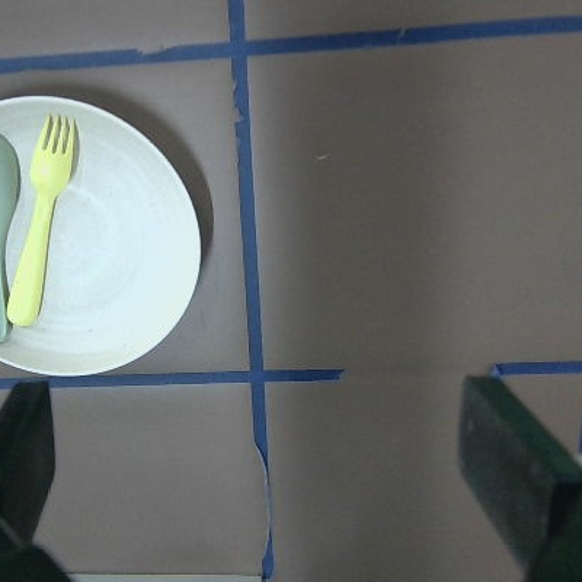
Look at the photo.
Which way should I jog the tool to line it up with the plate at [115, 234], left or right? left
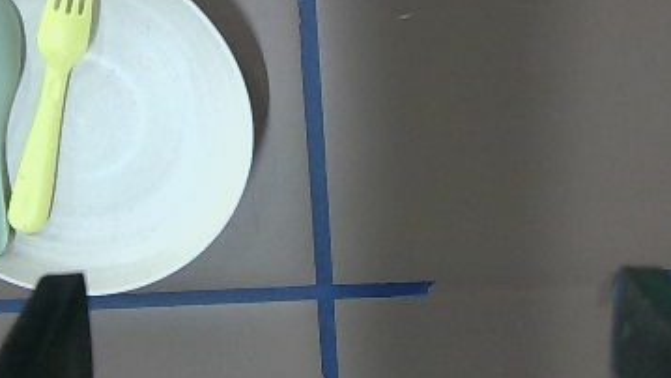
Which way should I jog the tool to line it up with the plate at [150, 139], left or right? left
